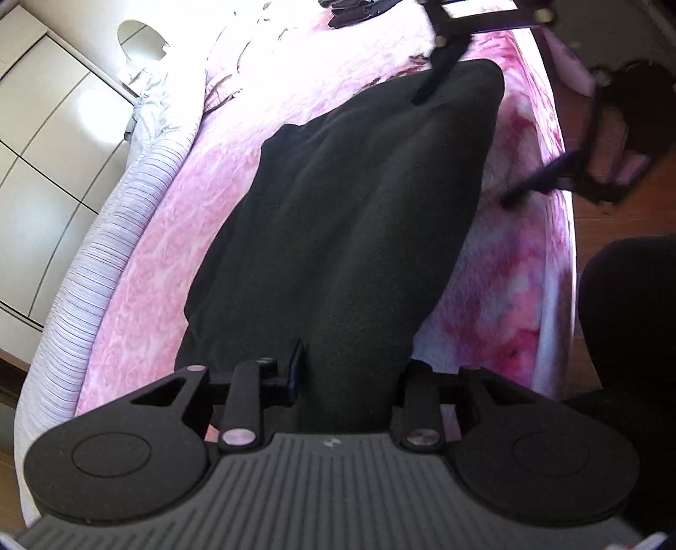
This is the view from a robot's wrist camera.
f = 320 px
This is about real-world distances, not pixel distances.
* **the spot at pixel (71,254)–the spot at pixel (350,378) distance:** 227.7 cm.
* **real distance the spot at pixel (352,375) to the spot at pixel (403,64):** 38.8 cm.
* **Distance (the spot at pixel (176,260), the spot at pixel (248,119)):** 35.1 cm.
* **front-most of the spot at pixel (350,378), the spot at pixel (71,254):** The spot at pixel (350,378).
* **viewer distance to the spot at pixel (403,64):** 32.8 cm.
* **the spot at pixel (248,119) camera range:** 60.0 cm.
* **the spot at pixel (352,375) camera depth:** 9.9 cm.
